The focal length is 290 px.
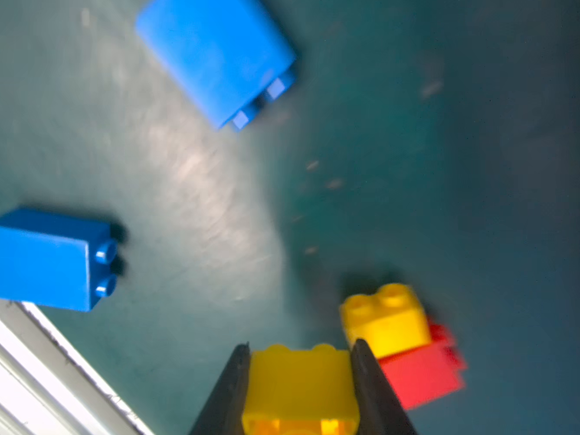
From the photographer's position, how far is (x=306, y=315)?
0.486 feet

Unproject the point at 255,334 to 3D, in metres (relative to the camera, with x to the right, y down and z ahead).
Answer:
(-0.017, 0.054, 0.152)

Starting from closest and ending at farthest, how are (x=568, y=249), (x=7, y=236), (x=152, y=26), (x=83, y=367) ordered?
(x=152, y=26)
(x=7, y=236)
(x=568, y=249)
(x=83, y=367)

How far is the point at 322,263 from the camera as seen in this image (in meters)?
0.136

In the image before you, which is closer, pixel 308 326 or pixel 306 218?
pixel 306 218

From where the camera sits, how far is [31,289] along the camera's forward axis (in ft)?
0.391

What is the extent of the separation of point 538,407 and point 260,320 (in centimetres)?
17.2

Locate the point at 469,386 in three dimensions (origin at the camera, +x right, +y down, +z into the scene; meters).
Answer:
(0.100, 0.088, 0.169)

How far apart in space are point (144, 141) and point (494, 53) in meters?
0.135

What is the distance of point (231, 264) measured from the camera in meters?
0.136

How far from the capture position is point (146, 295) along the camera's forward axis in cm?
14.2

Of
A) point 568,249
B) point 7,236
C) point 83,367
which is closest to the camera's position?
point 7,236

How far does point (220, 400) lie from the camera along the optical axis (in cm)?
7.3

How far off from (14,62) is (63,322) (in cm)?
11.0

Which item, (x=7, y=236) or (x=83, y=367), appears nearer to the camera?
(x=7, y=236)

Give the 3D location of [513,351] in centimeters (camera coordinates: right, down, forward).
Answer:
(11.9, 6.7, 16.0)

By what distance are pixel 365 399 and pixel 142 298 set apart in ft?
0.366

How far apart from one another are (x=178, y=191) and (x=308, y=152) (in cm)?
5.6

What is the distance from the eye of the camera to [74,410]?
169 millimetres

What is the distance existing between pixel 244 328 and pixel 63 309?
8.6 centimetres

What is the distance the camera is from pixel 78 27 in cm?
9.7

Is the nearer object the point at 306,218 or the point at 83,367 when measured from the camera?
the point at 306,218

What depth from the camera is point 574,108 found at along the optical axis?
111 mm
